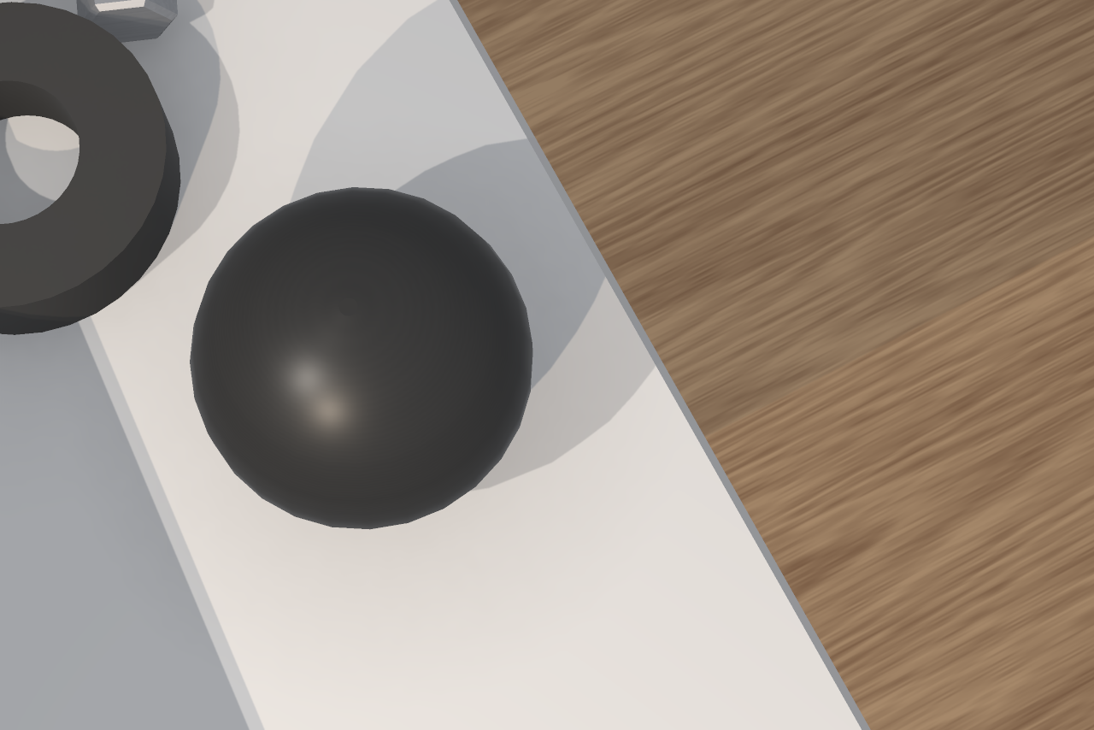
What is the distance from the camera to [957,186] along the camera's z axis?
4.787 feet

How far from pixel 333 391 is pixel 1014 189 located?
43.92 inches

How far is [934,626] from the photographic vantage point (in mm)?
1379

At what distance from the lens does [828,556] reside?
54.76 inches

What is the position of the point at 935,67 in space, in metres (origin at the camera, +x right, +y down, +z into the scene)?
(0.258, -0.197, 1.482)

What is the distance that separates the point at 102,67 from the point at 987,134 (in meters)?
1.074

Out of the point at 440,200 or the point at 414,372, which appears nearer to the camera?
the point at 414,372

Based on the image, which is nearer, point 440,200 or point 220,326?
point 220,326

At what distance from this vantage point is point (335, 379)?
40.4cm

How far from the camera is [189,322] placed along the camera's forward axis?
0.474 metres

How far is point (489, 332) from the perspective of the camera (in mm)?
416

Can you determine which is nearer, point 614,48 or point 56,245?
point 56,245

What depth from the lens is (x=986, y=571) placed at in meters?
1.388

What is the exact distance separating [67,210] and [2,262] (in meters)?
0.017

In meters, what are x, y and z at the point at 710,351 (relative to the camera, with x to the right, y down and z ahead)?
(0.105, -0.008, 1.428)

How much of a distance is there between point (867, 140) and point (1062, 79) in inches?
5.46

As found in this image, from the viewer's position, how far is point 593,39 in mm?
1488

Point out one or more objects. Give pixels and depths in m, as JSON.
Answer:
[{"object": "ball", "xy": [361, 358], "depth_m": 0.403}]
